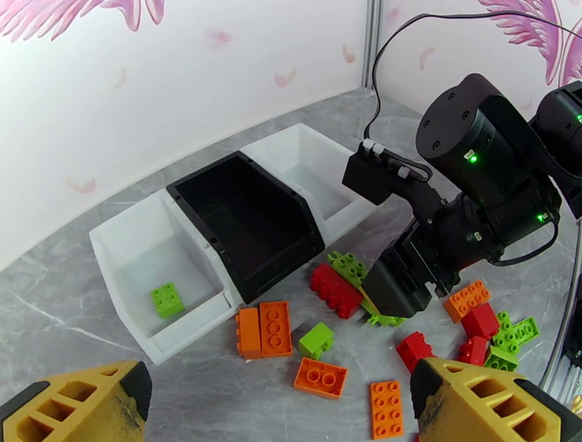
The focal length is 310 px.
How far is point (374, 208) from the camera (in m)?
0.412
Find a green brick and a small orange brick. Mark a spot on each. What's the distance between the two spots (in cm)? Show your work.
Green brick: at (166, 299), depth ~ 33.6 cm
Small orange brick: at (247, 316), depth ~ 31.3 cm
Gap across the image ~ 10.0 cm
Depth gap = 33.6 - 31.3 = 2.3 cm
Total distance = sqrt(gap across the image**2 + depth gap**2) = sqrt(10.0**2 + 2.3**2) = 10.3 cm
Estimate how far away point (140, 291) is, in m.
0.365
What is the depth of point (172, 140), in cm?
54.8
